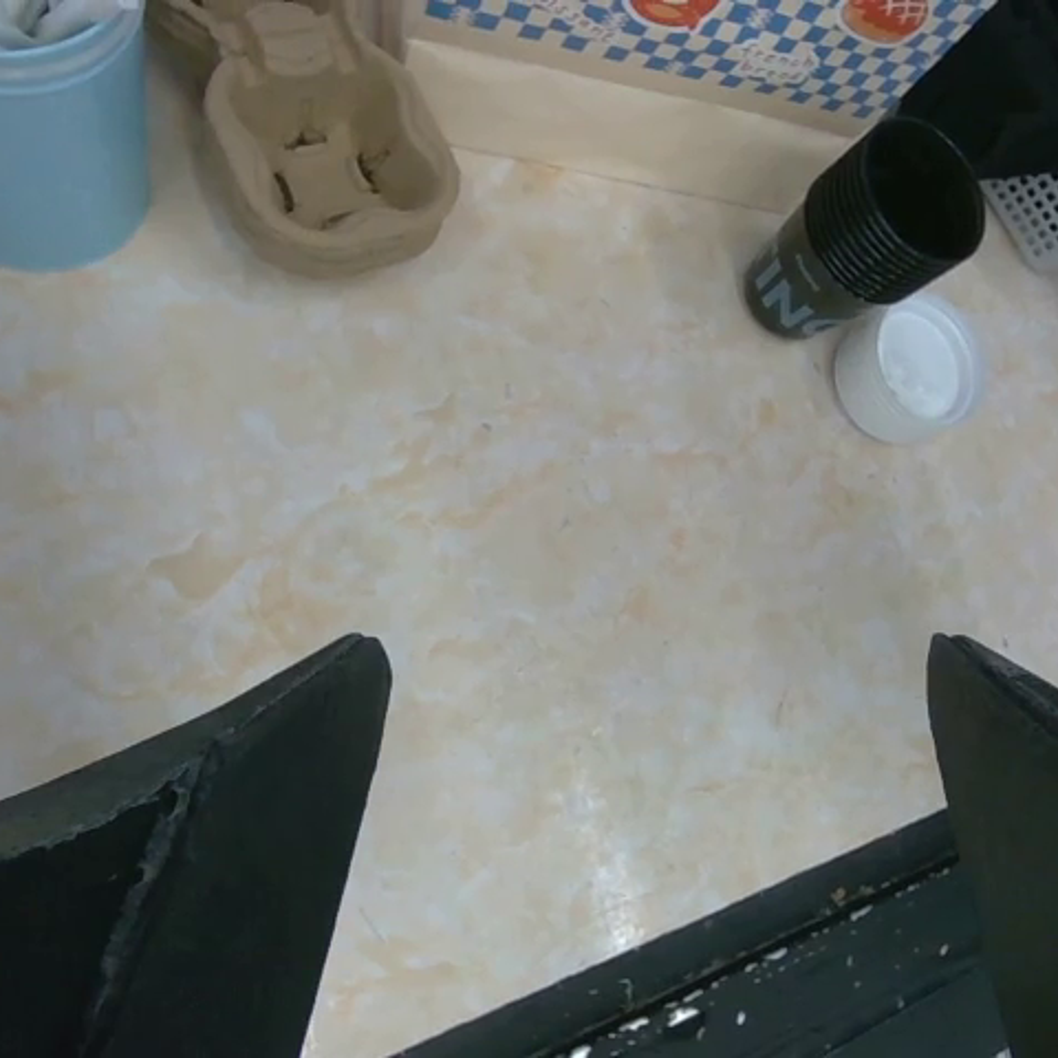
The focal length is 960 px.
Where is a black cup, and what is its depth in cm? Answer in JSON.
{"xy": [887, 225], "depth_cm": 50.5}
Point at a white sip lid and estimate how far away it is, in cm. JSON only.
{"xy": [907, 373], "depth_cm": 62.9}
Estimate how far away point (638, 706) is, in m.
0.535
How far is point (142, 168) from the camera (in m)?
0.441
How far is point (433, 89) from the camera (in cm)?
51.2
